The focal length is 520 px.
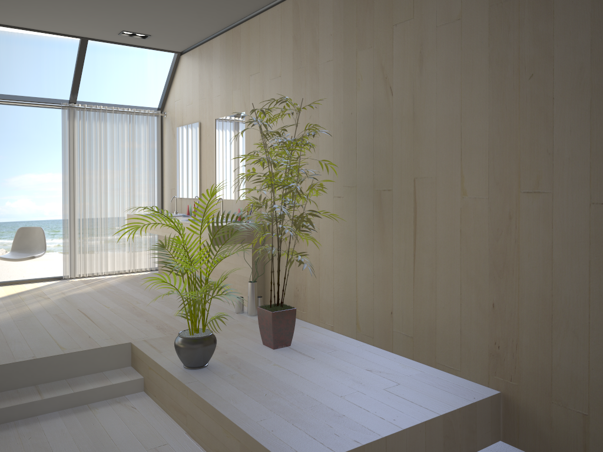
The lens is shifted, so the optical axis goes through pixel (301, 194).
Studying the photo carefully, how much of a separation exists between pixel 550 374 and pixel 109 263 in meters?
5.30

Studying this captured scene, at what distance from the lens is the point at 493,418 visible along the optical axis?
278 cm

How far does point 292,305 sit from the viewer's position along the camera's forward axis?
4.46m

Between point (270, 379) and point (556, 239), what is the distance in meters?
1.72

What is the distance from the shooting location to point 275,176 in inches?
141

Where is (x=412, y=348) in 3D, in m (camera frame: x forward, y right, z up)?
(3.34, 0.71, -0.99)

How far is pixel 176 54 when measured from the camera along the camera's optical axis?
20.9 ft

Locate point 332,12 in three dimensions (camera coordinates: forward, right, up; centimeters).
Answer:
(398, 24, 139)

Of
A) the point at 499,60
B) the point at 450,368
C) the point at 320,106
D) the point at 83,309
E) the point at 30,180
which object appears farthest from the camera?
the point at 30,180

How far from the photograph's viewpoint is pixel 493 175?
9.35 ft

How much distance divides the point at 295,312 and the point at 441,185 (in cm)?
134

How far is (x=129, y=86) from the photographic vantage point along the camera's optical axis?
1616 cm

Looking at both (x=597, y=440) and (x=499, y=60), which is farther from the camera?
(x=499, y=60)

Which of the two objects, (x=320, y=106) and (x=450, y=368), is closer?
(x=450, y=368)

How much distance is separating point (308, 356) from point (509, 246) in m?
1.47

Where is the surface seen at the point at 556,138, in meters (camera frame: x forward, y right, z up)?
(2.56, 1.25, 0.28)

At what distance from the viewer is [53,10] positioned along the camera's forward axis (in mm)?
4839

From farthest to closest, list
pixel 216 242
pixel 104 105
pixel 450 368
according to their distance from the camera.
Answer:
pixel 104 105 > pixel 216 242 > pixel 450 368

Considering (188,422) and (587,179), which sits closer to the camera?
(587,179)

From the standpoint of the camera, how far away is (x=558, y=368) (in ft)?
8.41

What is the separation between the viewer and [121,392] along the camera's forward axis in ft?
11.2

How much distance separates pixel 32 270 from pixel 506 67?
50.9ft

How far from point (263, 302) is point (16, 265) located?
42.2ft
